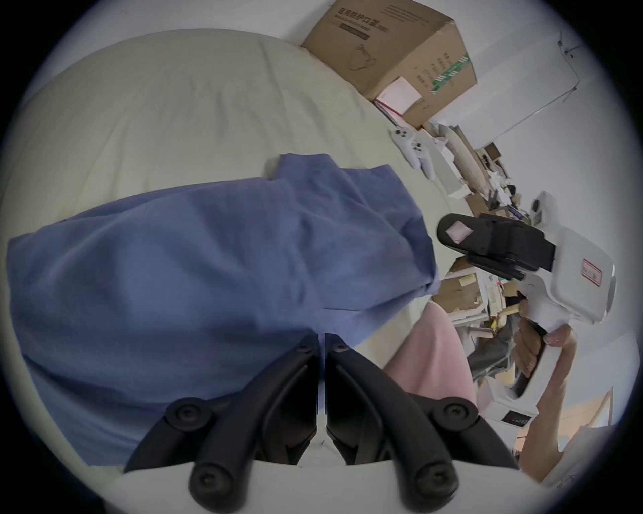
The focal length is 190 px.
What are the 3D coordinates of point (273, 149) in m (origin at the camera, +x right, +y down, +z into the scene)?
(-0.052, -0.116, 0.180)

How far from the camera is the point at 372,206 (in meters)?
0.192

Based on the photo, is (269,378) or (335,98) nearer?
(269,378)

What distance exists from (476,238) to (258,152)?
0.225 meters

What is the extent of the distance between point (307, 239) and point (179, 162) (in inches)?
5.21

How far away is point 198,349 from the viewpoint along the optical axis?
0.089 metres

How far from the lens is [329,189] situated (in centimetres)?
17.1

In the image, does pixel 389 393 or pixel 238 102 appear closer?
pixel 389 393

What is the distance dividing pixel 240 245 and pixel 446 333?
26.4cm

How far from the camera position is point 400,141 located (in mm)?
419

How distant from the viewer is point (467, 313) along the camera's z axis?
0.650 metres

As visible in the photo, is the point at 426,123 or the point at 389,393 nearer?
the point at 389,393

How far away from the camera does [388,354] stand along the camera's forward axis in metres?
0.175

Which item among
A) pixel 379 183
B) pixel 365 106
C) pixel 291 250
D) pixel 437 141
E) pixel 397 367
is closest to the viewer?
pixel 291 250

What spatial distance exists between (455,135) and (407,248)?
115.1 centimetres

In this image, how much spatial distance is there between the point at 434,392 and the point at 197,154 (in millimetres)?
349

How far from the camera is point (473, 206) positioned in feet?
3.262

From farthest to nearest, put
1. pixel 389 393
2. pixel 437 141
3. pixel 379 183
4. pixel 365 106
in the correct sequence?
1. pixel 437 141
2. pixel 365 106
3. pixel 379 183
4. pixel 389 393

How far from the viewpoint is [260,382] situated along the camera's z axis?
62 millimetres

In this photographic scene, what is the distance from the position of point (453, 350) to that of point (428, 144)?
0.688 metres

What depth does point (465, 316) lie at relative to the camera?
654 mm

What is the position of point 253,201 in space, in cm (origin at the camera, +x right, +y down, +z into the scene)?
(-4.8, -3.9, 12.4)

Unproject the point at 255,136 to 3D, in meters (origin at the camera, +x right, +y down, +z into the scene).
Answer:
(-0.073, -0.133, 0.173)
